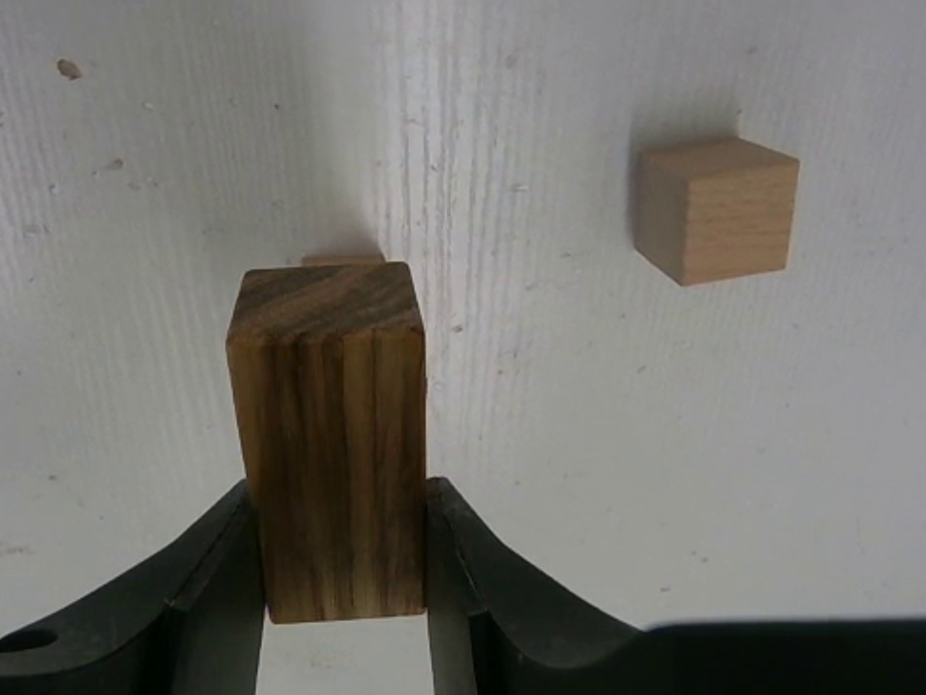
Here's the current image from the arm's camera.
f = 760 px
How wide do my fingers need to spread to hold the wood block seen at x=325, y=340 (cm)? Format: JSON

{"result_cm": 2.9}

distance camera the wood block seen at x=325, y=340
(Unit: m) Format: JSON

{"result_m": 0.112}

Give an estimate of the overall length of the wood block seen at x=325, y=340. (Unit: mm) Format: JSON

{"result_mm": 64}

